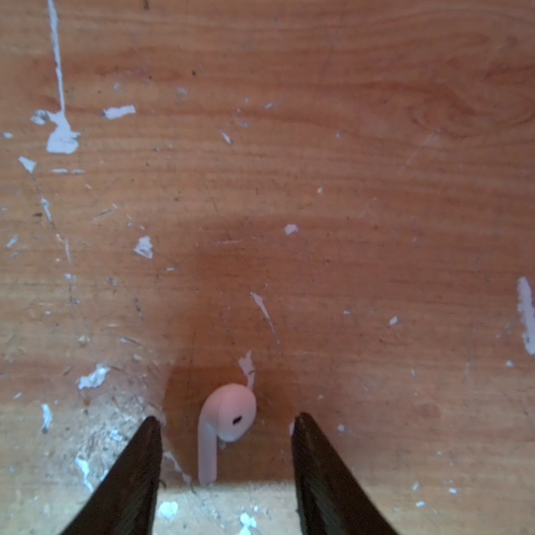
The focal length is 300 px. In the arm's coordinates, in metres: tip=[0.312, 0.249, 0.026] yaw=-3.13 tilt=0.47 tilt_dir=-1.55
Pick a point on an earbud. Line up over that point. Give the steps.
Earbud: pixel (228, 413)
Where the gripper would land: (225, 422)
Error right in the image ≈ 0.000 m
Error up in the image ≈ 0.003 m
Image right, in the arm's axes = (cos(yaw), sin(yaw)) = (cos(-3.13), sin(-3.13)) = (-1.000, -0.012)
Image up, in the arm's axes = (-sin(yaw), cos(yaw)) = (0.012, -1.000)
Move = error right × image right + error up × image up = 0.000 × (-1.000, -0.012) + 0.003 × (0.012, -1.000) = (0.000, -0.003) m
Target = tip + move = (0.312, 0.249) + (0.000, -0.003) = (0.312, 0.246) m
Length of the move = √(0.000² + (-0.003)²) = 0.003 m
Lined up to begin with (within 0.02 m)? 0.003 < 0.02, so yes
